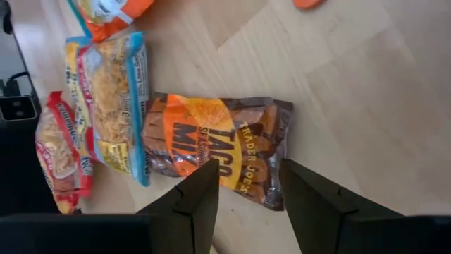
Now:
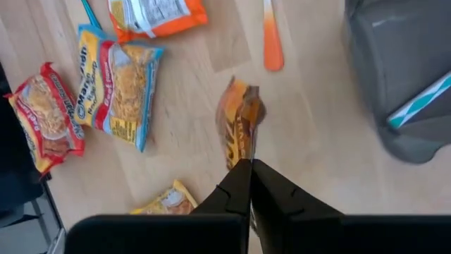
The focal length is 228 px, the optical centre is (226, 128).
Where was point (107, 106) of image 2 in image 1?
[92, 128]
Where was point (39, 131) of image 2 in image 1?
[52, 170]
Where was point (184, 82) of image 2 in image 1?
[181, 77]
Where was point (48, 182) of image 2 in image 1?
hidden
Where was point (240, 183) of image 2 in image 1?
on the gripper
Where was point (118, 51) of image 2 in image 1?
[92, 51]
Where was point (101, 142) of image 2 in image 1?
[112, 177]
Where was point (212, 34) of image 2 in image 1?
out of view
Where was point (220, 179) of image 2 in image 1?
[254, 224]
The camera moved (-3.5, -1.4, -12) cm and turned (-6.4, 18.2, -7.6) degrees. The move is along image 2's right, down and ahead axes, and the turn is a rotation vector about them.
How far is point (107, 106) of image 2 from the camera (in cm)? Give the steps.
Same point in image 1: (92, 128)
Lens distortion: small
Corrected for the turn = (92, 128) rotated by (6.4, -18.2, 7.6) degrees = (-32, 69)
Shift in x = -32 − 107 = -139 px
Pixels from centre = -32 − 226 = -258 px
Depth = (focal length × move right − pixels from centre × move ahead) ÷ shift = (228 × (-3.5) − (-258) × (-12)) ÷ (-139) = (-798 − 3096) ÷ (-139) = -3894 ÷ (-139) = 28.0 cm
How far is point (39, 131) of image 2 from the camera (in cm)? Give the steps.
Same point in image 1: (52, 170)
Lens distortion: small
Corrected for the turn = (52, 170) rotated by (6.4, -18.2, 7.6) degrees = (-107, 117)
Shift in x = -107 − 39 = -146 px
Pixels from centre = -107 − 226 = -333 px
Depth = (focal length × move right − pixels from centre × move ahead) ÷ shift = (228 × (-3.5) − (-333) × (-12)) ÷ (-146) = (-798 − 3996) ÷ (-146) = -4794 ÷ (-146) = 32.8 cm
